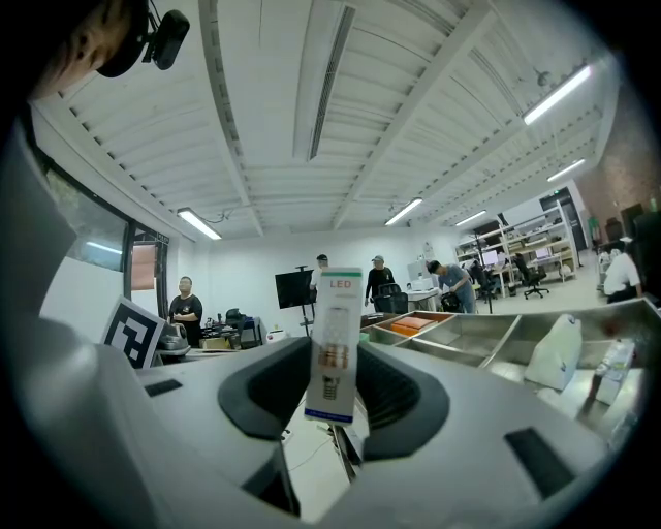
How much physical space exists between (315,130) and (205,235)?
3573mm

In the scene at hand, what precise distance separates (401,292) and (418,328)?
177.4 cm

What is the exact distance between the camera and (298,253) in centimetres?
372.1

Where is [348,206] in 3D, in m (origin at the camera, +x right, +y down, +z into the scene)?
(0.334, -1.090, 2.940)

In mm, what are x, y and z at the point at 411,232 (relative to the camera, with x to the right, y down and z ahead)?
(2547, -901, 4562)

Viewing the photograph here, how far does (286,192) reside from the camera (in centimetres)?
248.1

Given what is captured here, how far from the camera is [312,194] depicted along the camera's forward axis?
269.0cm

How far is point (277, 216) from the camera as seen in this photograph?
323.1 cm

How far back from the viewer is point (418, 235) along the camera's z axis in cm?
440.1

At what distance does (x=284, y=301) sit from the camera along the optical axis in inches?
122.15

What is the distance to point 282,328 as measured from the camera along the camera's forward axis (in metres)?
3.29

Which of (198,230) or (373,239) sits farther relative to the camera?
(373,239)

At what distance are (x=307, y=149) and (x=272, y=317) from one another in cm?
330.8

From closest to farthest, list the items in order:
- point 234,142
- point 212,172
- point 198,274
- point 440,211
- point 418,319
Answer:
point 418,319 → point 234,142 → point 212,172 → point 198,274 → point 440,211

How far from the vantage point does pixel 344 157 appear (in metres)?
1.91

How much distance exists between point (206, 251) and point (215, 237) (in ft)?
3.62

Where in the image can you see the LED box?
(336, 335)

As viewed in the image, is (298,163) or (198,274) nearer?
(298,163)
